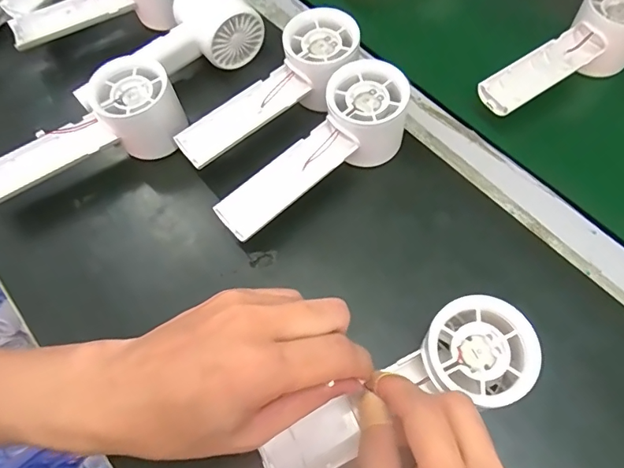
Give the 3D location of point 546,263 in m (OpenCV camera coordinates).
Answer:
(0.165, 0.021, 0.319)

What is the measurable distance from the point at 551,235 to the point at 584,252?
2.5 centimetres

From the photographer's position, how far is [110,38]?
44.2 cm

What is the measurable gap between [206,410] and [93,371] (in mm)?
66

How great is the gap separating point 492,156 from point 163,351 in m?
0.276

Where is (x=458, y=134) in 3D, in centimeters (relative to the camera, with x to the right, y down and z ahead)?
(11.5, -7.8, 35.7)

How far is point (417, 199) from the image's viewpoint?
1.112 feet

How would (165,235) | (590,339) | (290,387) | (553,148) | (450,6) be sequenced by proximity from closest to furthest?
(290,387), (590,339), (165,235), (553,148), (450,6)

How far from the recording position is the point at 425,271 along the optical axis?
326mm

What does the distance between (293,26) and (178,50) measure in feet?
0.329

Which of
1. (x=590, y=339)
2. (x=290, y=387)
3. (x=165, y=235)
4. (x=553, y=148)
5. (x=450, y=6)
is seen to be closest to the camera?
(x=290, y=387)

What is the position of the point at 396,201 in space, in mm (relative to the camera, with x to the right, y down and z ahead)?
(63, -24, 341)

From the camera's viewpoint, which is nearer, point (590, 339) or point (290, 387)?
point (290, 387)

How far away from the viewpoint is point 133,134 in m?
0.345

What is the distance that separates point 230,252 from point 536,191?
0.230m

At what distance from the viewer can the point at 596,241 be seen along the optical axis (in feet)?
1.045

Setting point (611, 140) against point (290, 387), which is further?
point (611, 140)

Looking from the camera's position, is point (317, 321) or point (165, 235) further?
point (165, 235)

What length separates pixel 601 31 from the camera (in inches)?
14.03

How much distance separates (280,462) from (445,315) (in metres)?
0.122

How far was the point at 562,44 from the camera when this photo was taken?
371 millimetres

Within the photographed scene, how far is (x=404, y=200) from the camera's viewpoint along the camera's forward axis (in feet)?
1.115

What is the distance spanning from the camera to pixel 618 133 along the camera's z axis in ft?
1.235
